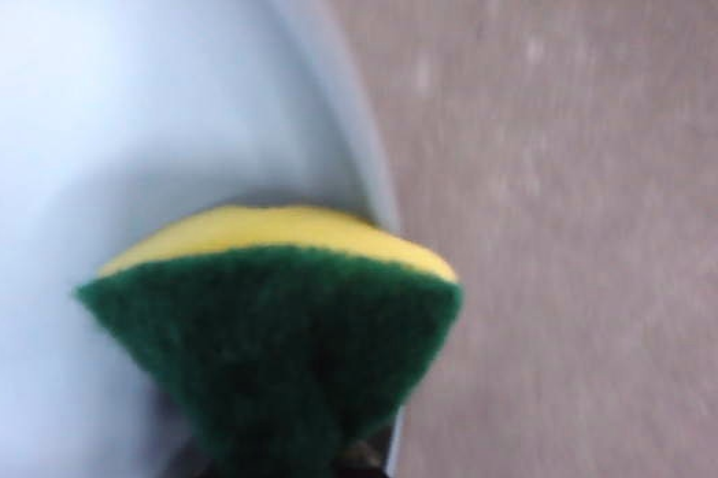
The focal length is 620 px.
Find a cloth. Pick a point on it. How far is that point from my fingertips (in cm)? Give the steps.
Where the fingertips would meet: pixel (289, 422), depth ≈ 13.4 cm
Cloth: pixel (273, 347), depth ≈ 8.9 cm
Ahead = object depth − fingertip depth = 8.9 − 13.4 = -4.5 cm
Right of the fingertips ≈ -0.2 cm
Down from the fingertips ≈ -2.0 cm
Total distance = √(ahead² + right² + down²) = √((-4.5)² + (-0.2)² + (-2.0)²) = 4.9 cm
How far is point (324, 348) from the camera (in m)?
0.092
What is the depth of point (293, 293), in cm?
9.0
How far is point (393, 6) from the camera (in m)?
0.377
